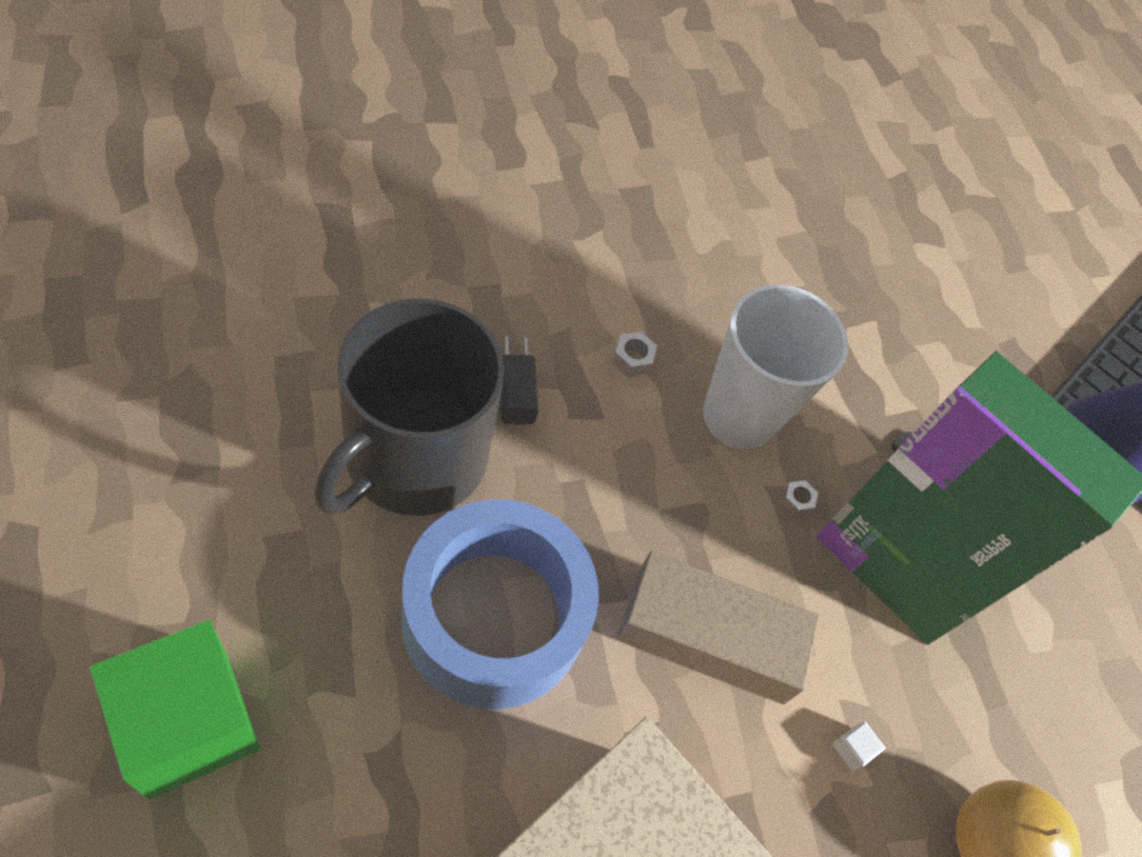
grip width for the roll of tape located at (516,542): 10.3 cm.
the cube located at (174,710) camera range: 46.5 cm.
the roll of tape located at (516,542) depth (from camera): 56.8 cm.
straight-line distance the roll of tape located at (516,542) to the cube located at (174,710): 19.8 cm.
